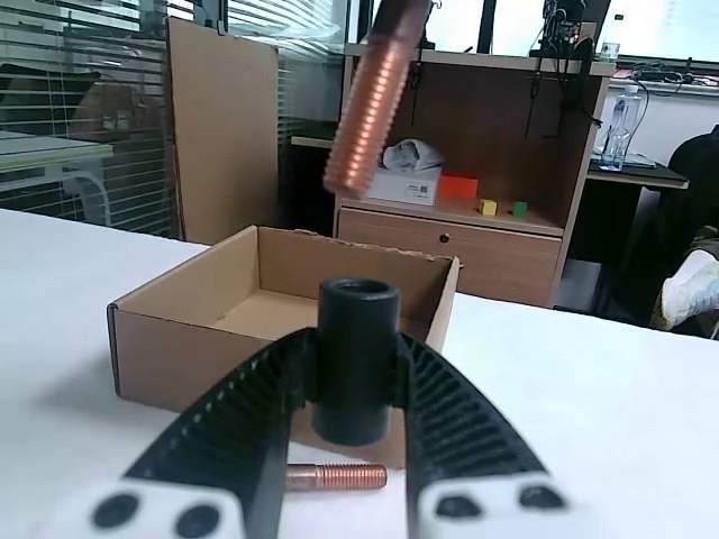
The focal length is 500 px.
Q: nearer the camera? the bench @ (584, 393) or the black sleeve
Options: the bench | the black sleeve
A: the black sleeve
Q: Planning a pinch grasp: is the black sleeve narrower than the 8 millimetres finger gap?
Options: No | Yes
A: No
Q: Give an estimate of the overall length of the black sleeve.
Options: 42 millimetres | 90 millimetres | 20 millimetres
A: 42 millimetres
